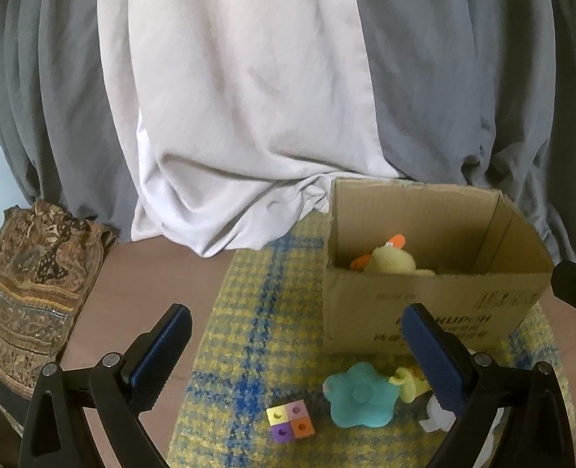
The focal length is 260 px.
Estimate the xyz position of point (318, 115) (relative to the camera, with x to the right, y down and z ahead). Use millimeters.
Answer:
(45, -178, 358)

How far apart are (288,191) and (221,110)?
0.692 ft

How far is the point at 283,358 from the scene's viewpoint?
0.932ft

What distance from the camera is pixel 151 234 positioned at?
1.669ft

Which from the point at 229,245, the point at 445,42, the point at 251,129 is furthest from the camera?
the point at 229,245

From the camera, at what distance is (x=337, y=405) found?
21.4 centimetres

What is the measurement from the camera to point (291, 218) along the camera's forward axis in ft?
1.543

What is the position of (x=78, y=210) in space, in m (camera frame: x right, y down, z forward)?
(-0.541, -0.059, 0.503)

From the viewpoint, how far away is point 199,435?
209 millimetres

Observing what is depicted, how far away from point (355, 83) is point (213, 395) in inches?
19.90

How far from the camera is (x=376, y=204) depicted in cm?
30.3

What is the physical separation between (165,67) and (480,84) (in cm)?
46.3

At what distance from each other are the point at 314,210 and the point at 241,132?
227mm

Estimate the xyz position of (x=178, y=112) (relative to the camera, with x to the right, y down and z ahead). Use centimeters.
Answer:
(-14.5, -15.7, 28.9)

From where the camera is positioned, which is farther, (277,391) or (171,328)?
(277,391)

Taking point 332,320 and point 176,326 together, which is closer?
point 176,326

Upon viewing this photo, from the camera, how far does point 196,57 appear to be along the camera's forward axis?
259mm

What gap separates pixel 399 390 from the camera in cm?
21.5

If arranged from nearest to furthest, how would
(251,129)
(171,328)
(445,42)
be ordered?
1. (171,328)
2. (445,42)
3. (251,129)

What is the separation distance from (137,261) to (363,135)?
0.504 m

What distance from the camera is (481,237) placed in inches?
11.55

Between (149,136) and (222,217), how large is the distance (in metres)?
0.175

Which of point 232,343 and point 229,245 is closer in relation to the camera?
point 232,343
